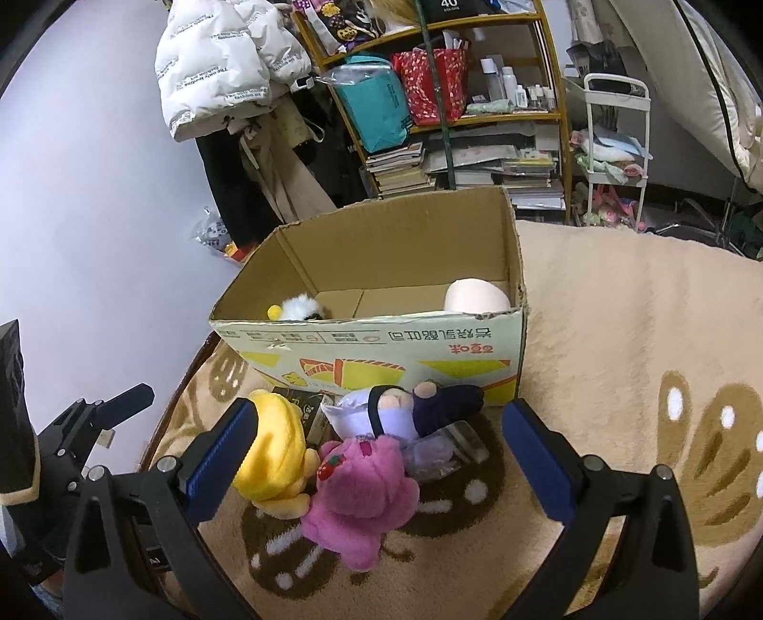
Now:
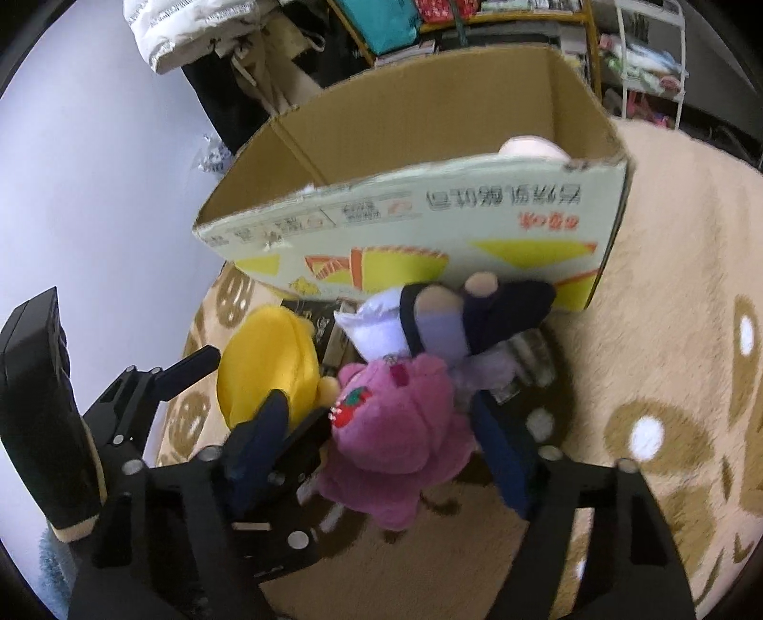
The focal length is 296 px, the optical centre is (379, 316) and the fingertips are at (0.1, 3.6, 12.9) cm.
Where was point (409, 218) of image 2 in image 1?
[377, 344]
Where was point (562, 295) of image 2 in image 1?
[489, 395]
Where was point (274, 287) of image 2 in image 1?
[269, 376]
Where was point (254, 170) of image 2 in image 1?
[260, 275]
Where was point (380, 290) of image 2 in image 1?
[355, 389]
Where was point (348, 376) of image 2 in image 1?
[328, 449]
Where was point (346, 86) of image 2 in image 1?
[340, 212]
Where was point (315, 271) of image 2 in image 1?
[306, 369]
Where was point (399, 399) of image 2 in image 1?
[365, 463]
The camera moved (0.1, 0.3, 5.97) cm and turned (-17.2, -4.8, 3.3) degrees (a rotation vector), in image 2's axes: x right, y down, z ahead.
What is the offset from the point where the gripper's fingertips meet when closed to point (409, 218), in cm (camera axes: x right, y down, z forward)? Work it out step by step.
Match in image 1: (377, 344)
Lens distortion: too large to triangulate
Depth by eye ≈ 11.5 cm
Right of the camera ≈ 1.2 cm
Down from the camera ≈ -4.0 cm
Offset = (right, down, depth) − fingertips = (1.2, -4.0, 11.5) − (0.1, 3.6, 12.9) = (1.1, -7.6, -1.4) cm
Would the fingertips close on that exact spot? no
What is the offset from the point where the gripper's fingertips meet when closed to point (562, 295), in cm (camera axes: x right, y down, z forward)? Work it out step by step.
Match in image 1: (489, 395)
Lens distortion: too large to triangulate
Depth by eye ≈ 13.8 cm
Right of the camera ≈ 9.9 cm
Down from the camera ≈ -1.1 cm
Offset = (right, down, depth) − fingertips = (9.9, -1.1, 13.8) − (0.1, 3.6, 12.9) = (9.8, -4.7, 0.9) cm
Would the fingertips close on that exact spot? no
